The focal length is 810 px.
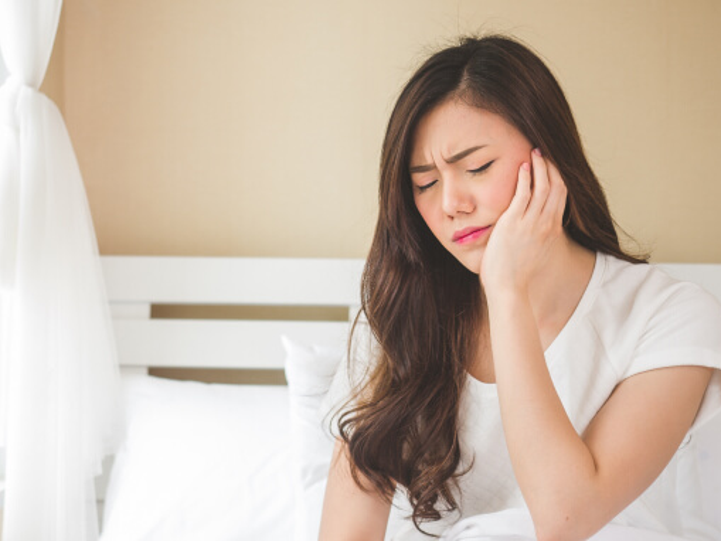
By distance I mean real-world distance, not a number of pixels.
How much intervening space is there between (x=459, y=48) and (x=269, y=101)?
1147 mm

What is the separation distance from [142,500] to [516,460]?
105 cm

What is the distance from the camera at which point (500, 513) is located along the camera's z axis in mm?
1226

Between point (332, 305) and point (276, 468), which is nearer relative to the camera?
point (276, 468)

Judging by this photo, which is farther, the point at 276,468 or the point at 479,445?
the point at 276,468

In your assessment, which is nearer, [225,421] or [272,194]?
[225,421]

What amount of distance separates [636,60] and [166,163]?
4.50ft

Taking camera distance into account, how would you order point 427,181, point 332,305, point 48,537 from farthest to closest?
point 332,305 → point 48,537 → point 427,181

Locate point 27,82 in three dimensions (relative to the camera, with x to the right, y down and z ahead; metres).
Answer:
(-0.72, -0.41, 1.72)

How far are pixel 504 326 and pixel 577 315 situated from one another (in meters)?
0.21

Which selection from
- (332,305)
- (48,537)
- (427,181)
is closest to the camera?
(427,181)

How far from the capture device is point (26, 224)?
1634 mm

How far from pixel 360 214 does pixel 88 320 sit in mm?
867

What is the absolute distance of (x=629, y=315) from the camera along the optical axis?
126 centimetres

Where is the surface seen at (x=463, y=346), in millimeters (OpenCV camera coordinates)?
(176, 129, 1394)

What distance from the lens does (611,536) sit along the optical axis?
1.18 meters

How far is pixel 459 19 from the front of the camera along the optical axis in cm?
231

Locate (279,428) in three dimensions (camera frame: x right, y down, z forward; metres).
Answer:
(-0.19, 0.37, 1.92)

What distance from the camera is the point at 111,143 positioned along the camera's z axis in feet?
7.66

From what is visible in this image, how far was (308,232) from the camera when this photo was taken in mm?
2333

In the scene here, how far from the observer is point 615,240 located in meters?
1.38

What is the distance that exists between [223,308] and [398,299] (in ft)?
3.53

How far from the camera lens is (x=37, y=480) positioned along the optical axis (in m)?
1.64
